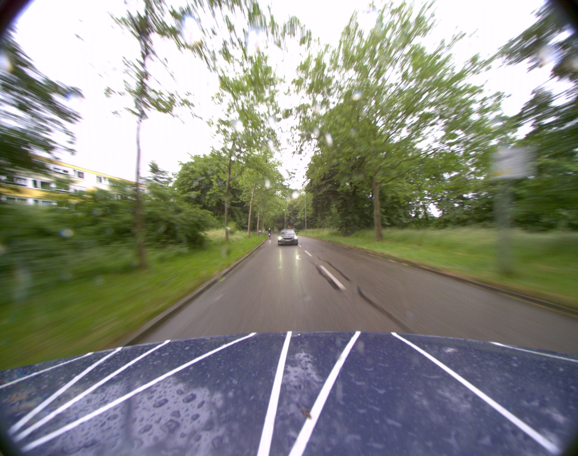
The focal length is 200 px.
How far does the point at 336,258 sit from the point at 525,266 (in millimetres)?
6698

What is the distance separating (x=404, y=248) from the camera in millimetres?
12103

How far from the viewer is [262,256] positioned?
502 inches

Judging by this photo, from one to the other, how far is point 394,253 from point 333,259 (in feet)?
9.99

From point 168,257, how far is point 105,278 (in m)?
2.97

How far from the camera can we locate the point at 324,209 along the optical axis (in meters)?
28.4

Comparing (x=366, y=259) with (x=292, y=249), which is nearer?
(x=366, y=259)

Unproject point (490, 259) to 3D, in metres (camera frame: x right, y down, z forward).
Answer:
(7.94, 1.18, 8.06)

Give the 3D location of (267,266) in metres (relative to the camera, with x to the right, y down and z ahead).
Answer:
(-1.01, 1.62, 9.10)

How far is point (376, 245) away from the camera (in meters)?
13.6

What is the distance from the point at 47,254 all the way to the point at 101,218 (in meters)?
4.98

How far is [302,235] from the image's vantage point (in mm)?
42990

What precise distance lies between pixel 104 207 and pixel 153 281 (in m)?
6.17

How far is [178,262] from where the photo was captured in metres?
9.07

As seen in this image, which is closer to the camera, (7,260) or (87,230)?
(7,260)

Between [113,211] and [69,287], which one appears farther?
[113,211]

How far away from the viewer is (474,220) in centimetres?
2692

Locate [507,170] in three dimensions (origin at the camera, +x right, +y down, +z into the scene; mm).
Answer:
(5336, -1455, 4980)

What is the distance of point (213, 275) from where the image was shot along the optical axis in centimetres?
685

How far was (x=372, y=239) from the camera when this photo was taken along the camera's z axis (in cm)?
1938

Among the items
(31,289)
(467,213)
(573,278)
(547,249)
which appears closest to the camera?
(31,289)

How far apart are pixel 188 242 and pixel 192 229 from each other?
4.57 ft

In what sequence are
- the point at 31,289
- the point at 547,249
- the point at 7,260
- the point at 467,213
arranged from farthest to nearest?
1. the point at 467,213
2. the point at 547,249
3. the point at 7,260
4. the point at 31,289
